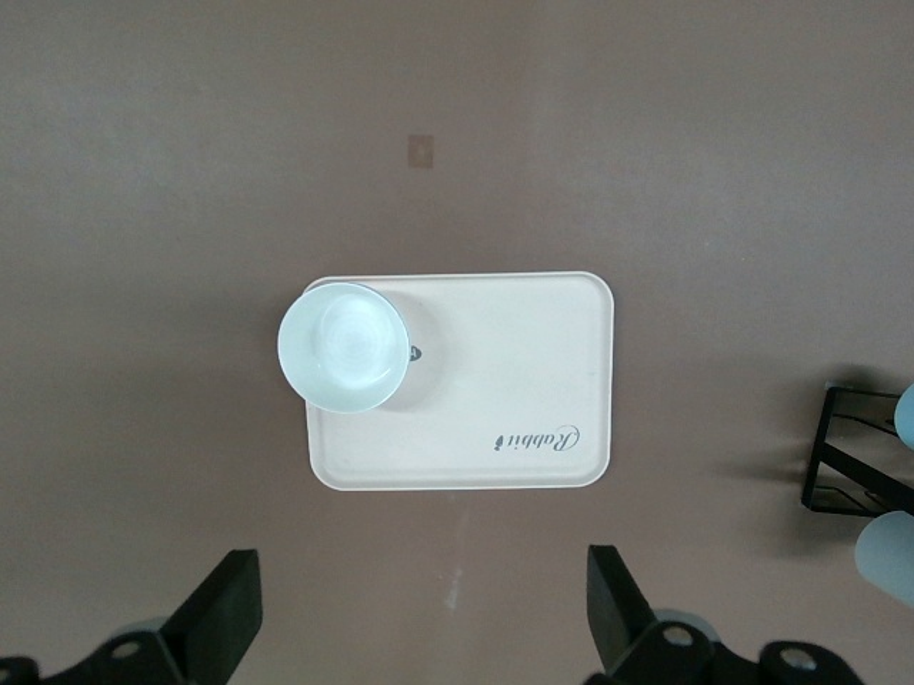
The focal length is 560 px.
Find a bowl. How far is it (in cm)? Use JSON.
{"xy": [344, 344], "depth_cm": 53.6}
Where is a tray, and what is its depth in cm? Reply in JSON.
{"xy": [500, 384], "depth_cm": 56.0}
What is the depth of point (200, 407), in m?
0.57
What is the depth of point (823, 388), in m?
0.56
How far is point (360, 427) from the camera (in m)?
0.57
